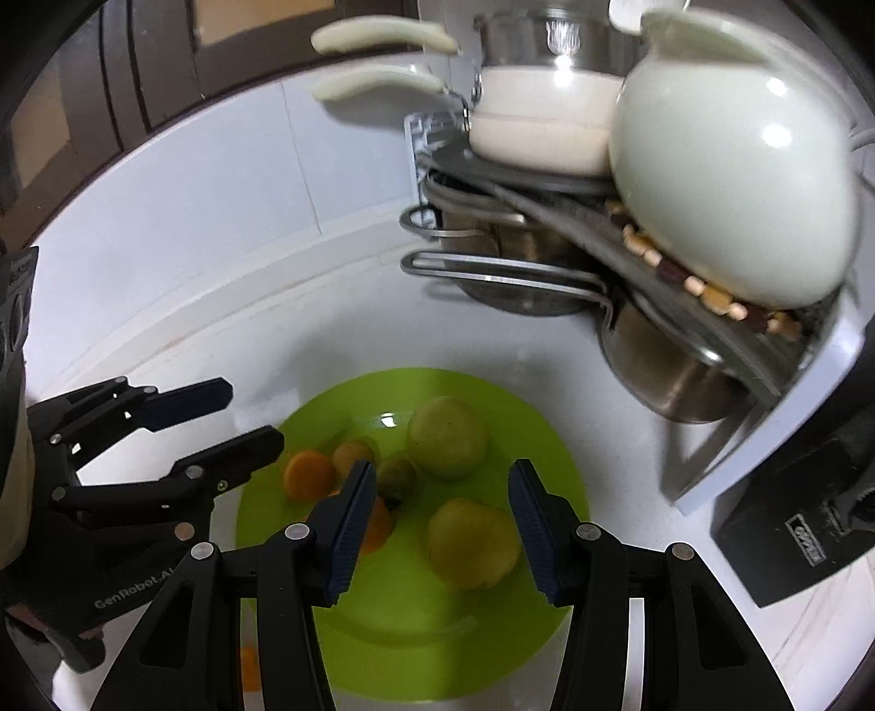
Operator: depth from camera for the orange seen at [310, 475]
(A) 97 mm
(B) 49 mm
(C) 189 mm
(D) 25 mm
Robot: C
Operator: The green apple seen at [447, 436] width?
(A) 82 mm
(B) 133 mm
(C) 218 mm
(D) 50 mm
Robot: D
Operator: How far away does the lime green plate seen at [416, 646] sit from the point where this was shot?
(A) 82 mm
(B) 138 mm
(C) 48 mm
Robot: B
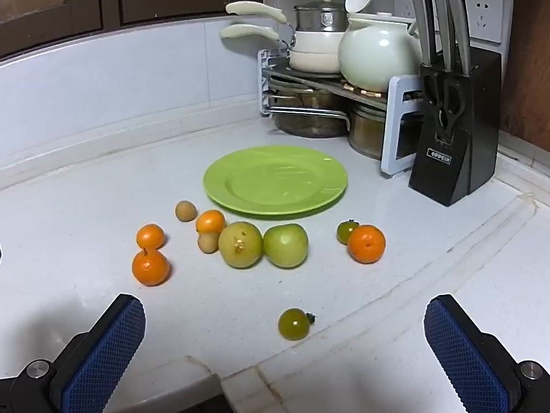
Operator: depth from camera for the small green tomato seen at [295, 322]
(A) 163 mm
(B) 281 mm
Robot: B
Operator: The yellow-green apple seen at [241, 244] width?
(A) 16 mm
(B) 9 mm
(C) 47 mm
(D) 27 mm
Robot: C
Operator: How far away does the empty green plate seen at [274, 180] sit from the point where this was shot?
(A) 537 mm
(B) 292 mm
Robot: A
